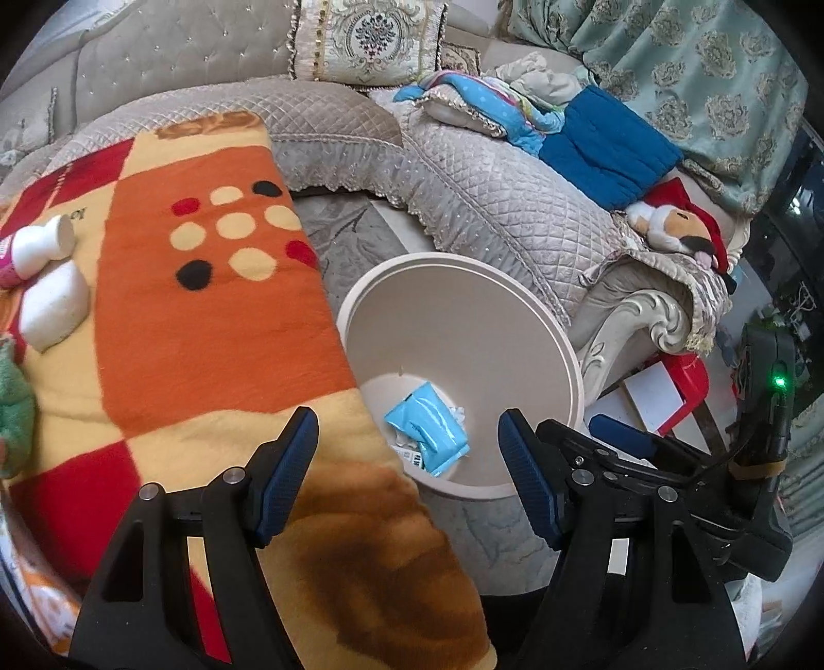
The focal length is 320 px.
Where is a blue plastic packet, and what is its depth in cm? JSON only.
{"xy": [427, 425], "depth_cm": 44.3}
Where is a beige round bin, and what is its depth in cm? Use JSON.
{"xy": [515, 319], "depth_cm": 38.3}
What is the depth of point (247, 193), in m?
0.24
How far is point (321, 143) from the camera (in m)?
0.87
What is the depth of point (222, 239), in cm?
20.1
